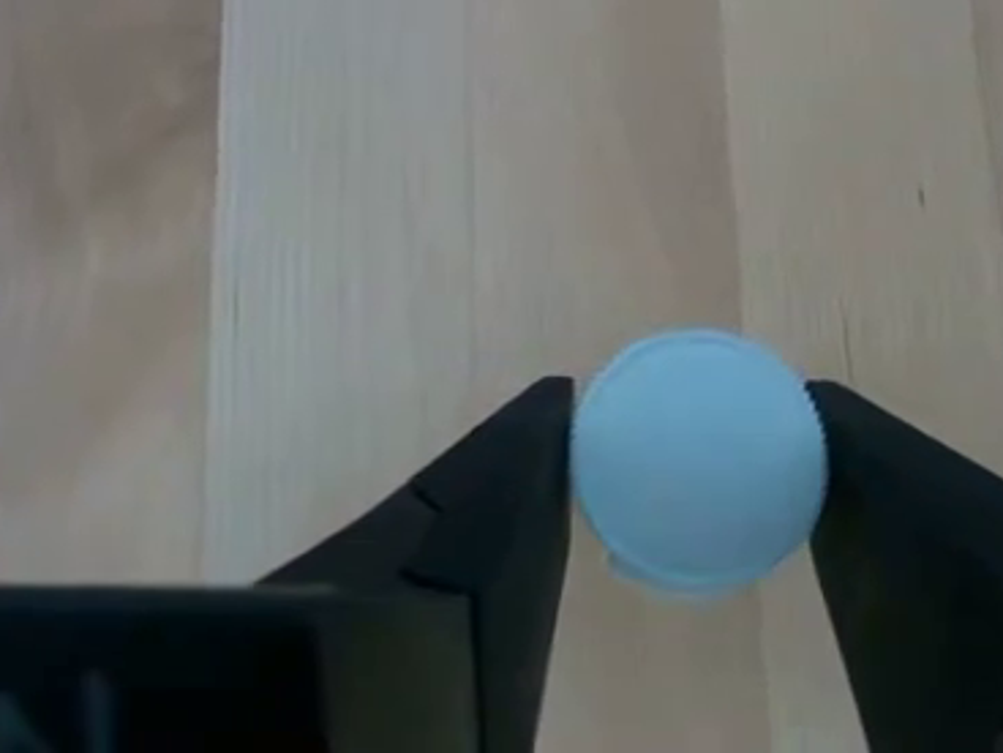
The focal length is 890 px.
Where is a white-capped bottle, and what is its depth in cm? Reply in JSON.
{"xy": [701, 462], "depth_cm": 9.0}
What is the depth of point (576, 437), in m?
0.091
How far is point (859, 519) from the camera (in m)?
0.085
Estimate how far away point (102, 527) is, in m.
0.148
